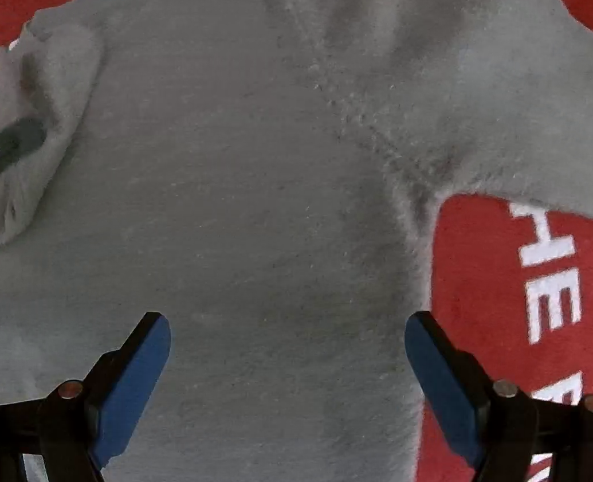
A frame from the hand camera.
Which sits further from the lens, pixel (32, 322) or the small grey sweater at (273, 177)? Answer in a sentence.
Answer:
Pixel (32, 322), it's more distant.
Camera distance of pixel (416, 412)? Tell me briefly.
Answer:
Depth: 123 millimetres.
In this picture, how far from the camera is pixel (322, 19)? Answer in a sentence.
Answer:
Its depth is about 144 millimetres.
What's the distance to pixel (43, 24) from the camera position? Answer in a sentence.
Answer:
It's 210 millimetres away.
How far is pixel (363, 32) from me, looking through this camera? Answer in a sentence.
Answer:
The depth is 138 millimetres.
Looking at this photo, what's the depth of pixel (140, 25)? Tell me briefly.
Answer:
Roughly 177 millimetres from the viewpoint.
